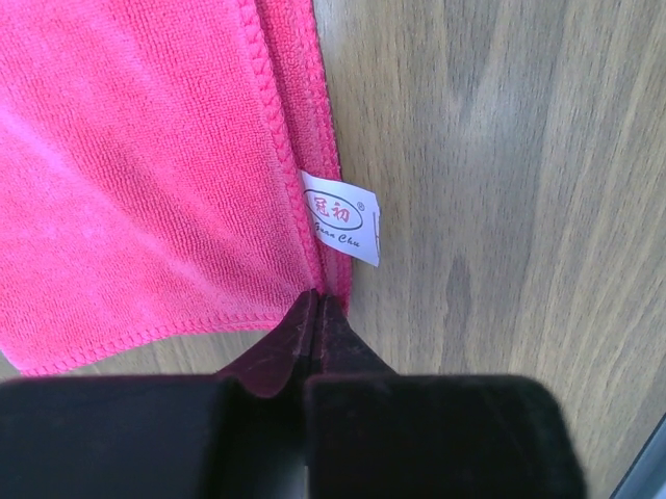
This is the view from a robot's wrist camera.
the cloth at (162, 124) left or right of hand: Left.
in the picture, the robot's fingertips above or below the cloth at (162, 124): Below.
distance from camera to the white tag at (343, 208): 0.125 m.
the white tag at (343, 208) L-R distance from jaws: Right 0.008 m.
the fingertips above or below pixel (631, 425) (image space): Above.
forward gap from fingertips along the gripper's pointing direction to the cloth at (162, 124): 0.020 m.
